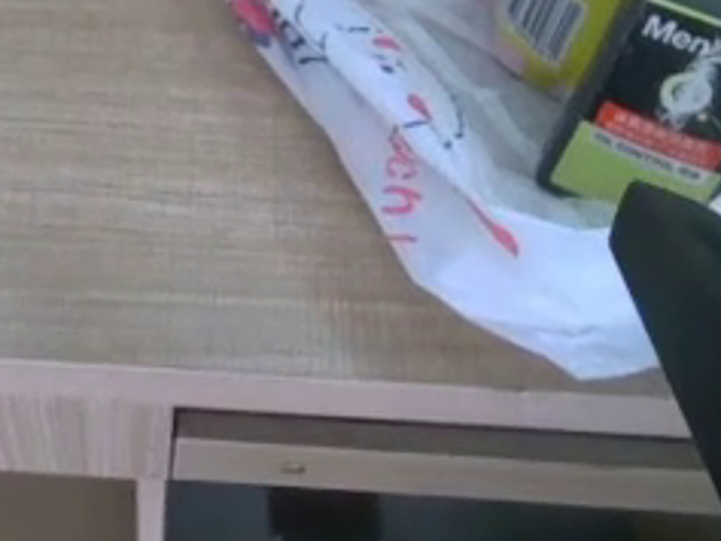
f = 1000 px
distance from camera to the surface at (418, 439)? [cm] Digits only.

46.4

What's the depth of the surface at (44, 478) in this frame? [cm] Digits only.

90.3

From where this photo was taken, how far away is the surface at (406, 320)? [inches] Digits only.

14.8

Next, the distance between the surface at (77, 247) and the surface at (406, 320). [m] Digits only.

0.124

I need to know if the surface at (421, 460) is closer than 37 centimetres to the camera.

no

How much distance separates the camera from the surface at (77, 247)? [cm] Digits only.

36.1

